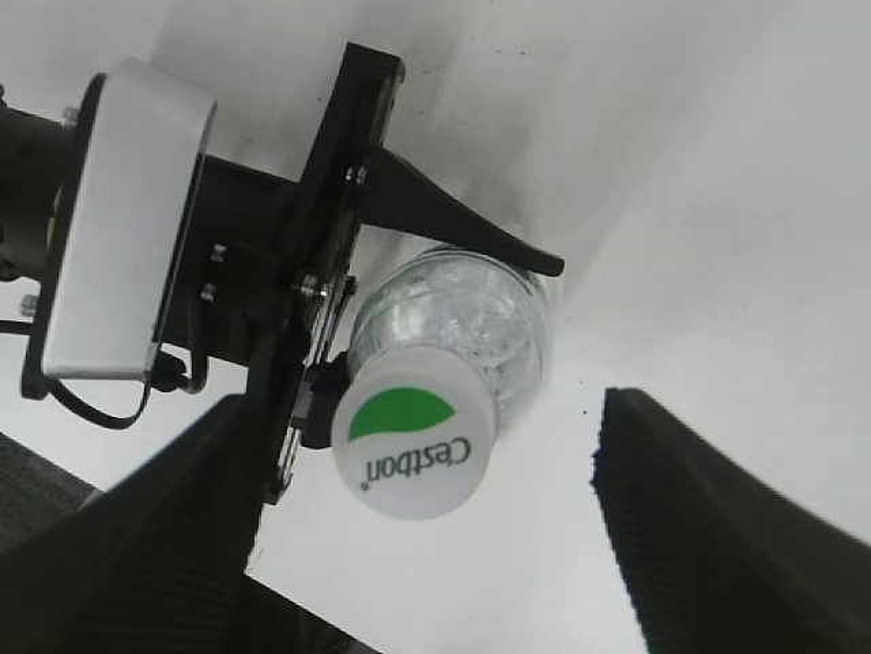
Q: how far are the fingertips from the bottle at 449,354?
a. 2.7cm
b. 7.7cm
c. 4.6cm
a.
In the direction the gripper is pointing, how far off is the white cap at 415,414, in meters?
0.010m
